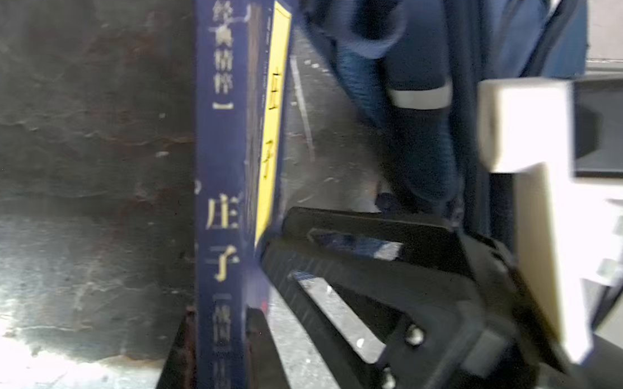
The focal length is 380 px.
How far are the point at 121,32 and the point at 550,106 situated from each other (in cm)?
14.3

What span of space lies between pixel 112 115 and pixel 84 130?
0.011 m

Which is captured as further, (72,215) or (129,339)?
(129,339)

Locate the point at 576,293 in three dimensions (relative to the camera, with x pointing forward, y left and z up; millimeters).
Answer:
(147, -80, -26)

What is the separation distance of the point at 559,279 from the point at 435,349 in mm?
44

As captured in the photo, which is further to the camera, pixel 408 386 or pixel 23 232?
pixel 408 386

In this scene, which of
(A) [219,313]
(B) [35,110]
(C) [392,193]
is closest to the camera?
(A) [219,313]

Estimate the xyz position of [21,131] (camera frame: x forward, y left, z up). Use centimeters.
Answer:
(9.8, 8.9, 1.7)

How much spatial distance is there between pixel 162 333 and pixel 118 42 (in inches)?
4.57

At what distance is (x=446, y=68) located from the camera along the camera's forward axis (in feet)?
0.667

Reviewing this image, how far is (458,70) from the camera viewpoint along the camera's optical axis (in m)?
0.239

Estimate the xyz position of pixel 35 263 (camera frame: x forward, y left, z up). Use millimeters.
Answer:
(112, 91, -22)

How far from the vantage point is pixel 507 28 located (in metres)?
0.273

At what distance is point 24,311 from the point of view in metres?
0.114

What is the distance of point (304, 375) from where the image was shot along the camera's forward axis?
0.269m

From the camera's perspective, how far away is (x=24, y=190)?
10.3 cm

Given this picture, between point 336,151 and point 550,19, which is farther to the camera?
point 550,19

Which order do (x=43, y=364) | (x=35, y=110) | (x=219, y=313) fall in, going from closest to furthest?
(x=219, y=313) < (x=35, y=110) < (x=43, y=364)

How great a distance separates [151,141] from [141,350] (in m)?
0.083

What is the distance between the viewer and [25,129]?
99 millimetres

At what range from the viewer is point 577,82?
5.59 inches

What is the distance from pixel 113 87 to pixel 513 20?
27.1cm

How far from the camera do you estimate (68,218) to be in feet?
0.383
